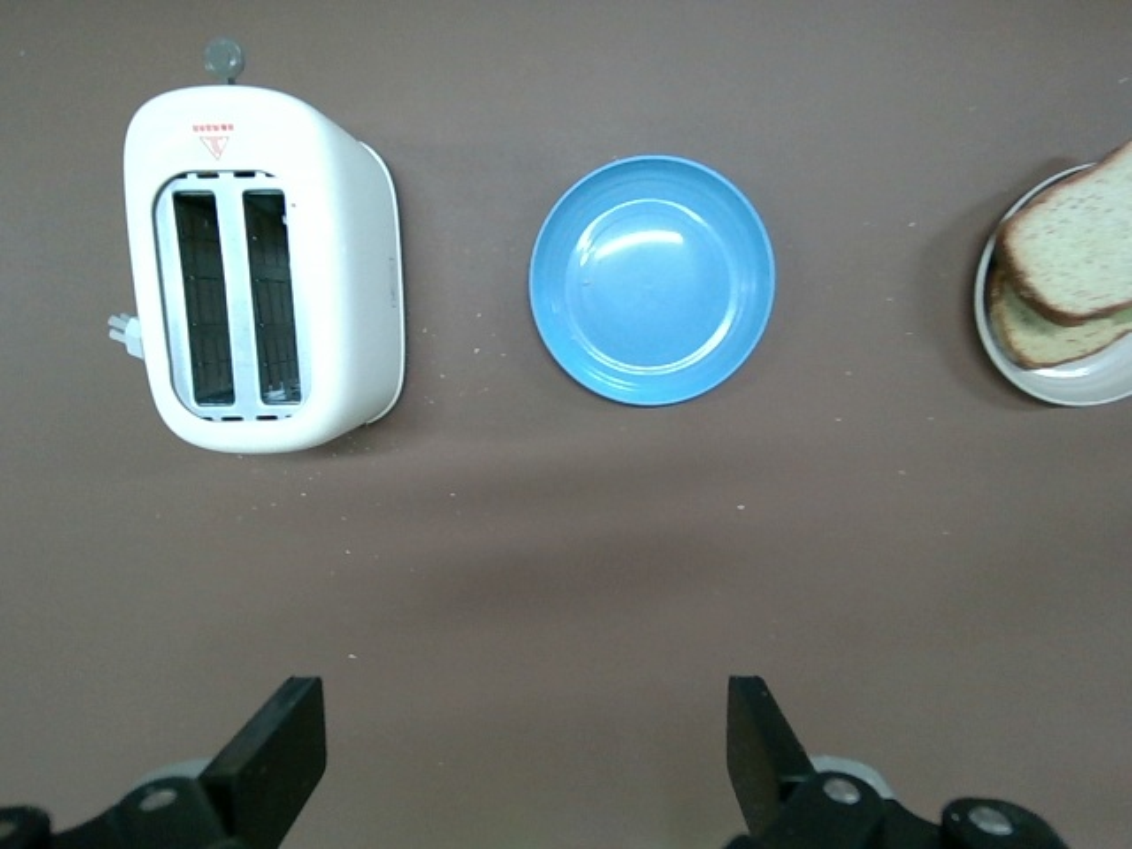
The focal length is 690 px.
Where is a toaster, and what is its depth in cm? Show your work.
Pixel: (266, 331)
Edges: (257, 89), (257, 451)
Size in pixels = 451 − 89 = 362 px
Actual size ≈ 21.5 cm
Depth = focal length × actual size / size in pixels = 690 × 21.5 / 362 = 41.0 cm
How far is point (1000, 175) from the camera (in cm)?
56.8
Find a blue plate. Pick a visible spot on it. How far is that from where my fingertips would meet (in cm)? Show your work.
Where the fingertips would meet: at (528, 691), depth ≈ 16.4 cm
Blue plate: at (655, 257), depth ≈ 56.4 cm
Ahead = object depth − fingertip depth = 56.4 − 16.4 = 40.0 cm
Right of the fingertips ≈ 7.9 cm
Down from the fingertips ≈ -20.6 cm
Straight-line distance = √(ahead² + right² + down²) = √(40.0² + 7.9² + (-20.6)²) = 45.7 cm
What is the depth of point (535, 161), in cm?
55.7
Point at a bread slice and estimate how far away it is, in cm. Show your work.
Pixel: (1067, 246)
Edges: (1064, 179), (1064, 322)
Size in pixels = 322 − 179 = 143 px
Actual size ≈ 11.0 cm
Depth = focal length × actual size / size in pixels = 690 × 11.0 / 143 = 53.1 cm
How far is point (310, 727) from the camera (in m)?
0.144
